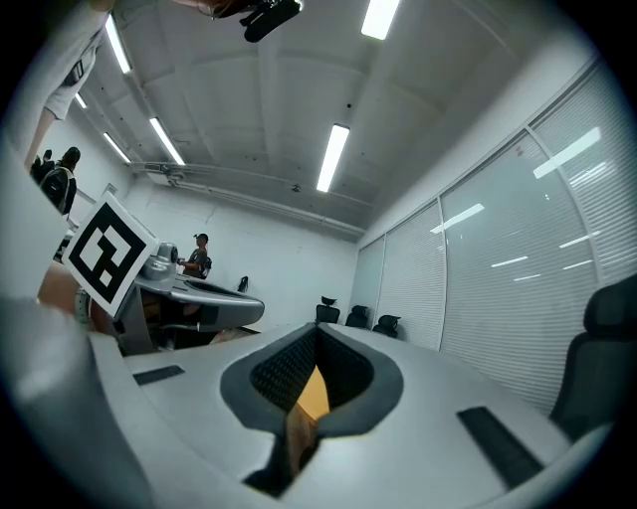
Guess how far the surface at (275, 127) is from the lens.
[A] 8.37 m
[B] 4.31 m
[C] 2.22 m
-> [C] 2.22 m
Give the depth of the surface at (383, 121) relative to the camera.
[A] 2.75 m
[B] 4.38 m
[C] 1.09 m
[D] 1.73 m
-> [D] 1.73 m
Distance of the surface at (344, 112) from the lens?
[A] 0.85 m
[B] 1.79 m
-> [B] 1.79 m
